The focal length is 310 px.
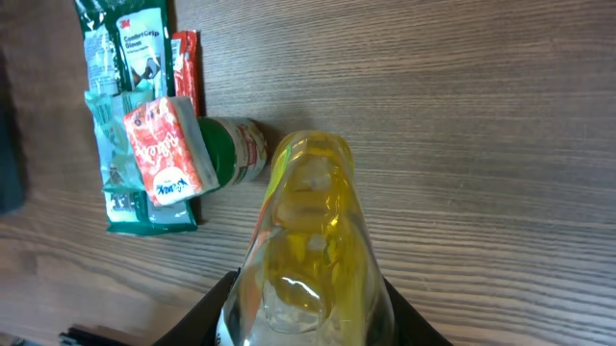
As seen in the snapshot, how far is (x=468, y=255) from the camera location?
0.265m

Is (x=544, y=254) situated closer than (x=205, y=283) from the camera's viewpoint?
Yes

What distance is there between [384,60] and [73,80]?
1.328ft

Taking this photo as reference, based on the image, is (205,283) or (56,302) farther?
(56,302)

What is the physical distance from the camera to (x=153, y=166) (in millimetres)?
235

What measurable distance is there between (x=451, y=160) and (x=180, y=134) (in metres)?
0.215

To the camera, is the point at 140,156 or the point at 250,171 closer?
the point at 140,156

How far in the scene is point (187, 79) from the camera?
0.332 m

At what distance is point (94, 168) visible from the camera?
424mm

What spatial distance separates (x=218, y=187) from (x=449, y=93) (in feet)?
0.670

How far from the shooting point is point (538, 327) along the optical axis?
0.254 meters

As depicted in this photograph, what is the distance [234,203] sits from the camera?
1.138ft

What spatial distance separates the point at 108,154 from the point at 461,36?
0.395 meters

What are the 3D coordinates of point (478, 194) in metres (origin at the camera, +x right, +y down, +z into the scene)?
(0.143, 0.018, 0.255)

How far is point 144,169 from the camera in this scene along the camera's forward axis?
238 mm

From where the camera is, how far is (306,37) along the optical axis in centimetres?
28.7

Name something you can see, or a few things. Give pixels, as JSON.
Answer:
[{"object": "bottle", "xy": [308, 241]}]

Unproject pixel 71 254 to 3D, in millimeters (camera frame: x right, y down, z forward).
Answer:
(-360, 126, 477)
